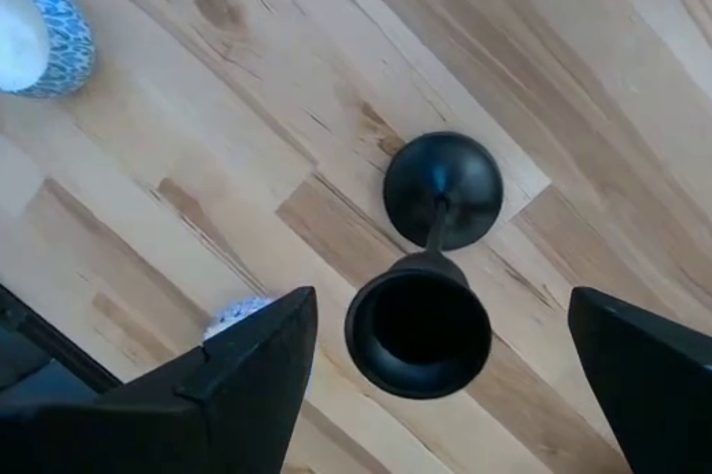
The candle stick holder at (418, 322) is located 1.0 cm from the end effector's fingertips.
Projected onto the approach axis, the distance from the fingertips to the blue-patterned tealight at (26, 36) comes to 15.3 cm.
For alignment with the blue-patterned tealight at (26, 36), the direction of travel is left.
In the wrist camera image, pointing straight at the blue-patterned tealight at (26, 36) requires the gripper to move up.
